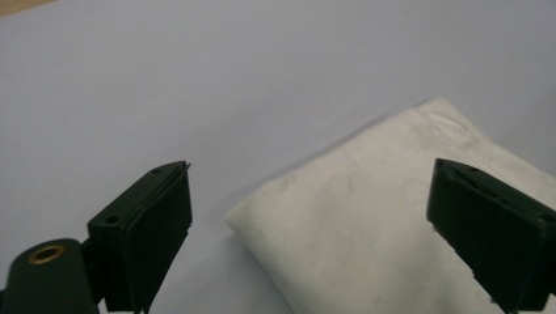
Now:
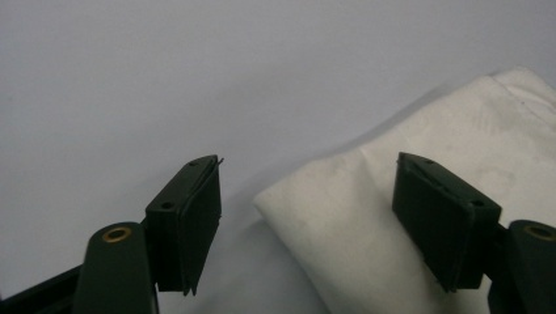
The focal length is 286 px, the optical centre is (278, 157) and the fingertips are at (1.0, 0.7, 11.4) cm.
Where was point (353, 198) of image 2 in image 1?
[304, 209]
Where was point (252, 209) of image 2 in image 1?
[224, 226]
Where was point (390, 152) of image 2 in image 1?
[337, 166]
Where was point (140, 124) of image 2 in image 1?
[130, 160]
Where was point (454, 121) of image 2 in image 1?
[388, 142]
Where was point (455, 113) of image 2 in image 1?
[389, 136]
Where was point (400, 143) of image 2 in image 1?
[347, 158]
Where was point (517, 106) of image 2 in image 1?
[433, 130]
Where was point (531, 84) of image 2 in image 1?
[447, 111]
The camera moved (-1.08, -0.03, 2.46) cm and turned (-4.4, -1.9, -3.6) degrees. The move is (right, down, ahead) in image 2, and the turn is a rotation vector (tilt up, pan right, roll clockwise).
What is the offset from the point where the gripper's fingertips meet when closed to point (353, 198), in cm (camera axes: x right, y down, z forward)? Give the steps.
Same point in image 1: (304, 209)
Lens distortion: small
Corrected for the turn = (304, 209) rotated by (4.4, 1.9, 3.6) degrees = (311, 189)
Shift in x = 311 - 353 = -42 px
Pixels from centre = 311 - 278 = 33 px
Depth = (focal length × move right - pixels from centre × move ahead) / shift = (286 × (-1.08) - 33 × 2.46) / (-42) = (-308.88 - 81.18) / (-42) = -390.06 / (-42) = 9.3 cm
Right of the camera = (x - centre x) × depth / focal length = (353 - 278) × 9.3 / 286 = 2.4 cm
Down from the camera = (y - centre y) × depth / focal length = (198 - 157) × 9.3 / 286 = 1.3 cm
Offset = (right, down, depth) - fingertips = (2.4, 1.3, 9.3) - (1.0, 0.7, 11.4) = (1.4, 0.6, -2.1) cm
Between the fingers? yes
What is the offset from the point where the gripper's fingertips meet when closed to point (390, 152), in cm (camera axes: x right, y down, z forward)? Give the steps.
Same point in image 1: (337, 166)
Lens distortion: small
Corrected for the turn = (337, 166) rotated by (4.4, 1.9, 3.6) degrees = (347, 148)
Shift in x = 347 - 390 = -43 px
Pixels from centre = 347 - 278 = 69 px
Depth = (focal length × move right - pixels from centre × move ahead) / shift = (286 × (-1.08) - 69 × 2.46) / (-43) = (-308.88 - 169.74) / (-43) = -478.62 / (-43) = 11.1 cm
Right of the camera = (x - centre x) × depth / focal length = (390 - 278) × 11.1 / 286 = 4.3 cm
Down from the camera = (y - centre y) × depth / focal length = (152 - 157) × 11.1 / 286 = -0.2 cm
Offset = (right, down, depth) - fingertips = (4.3, -0.2, 11.1) - (1.0, 0.7, 11.4) = (3.3, -0.9, -0.3) cm
Between the fingers? maybe
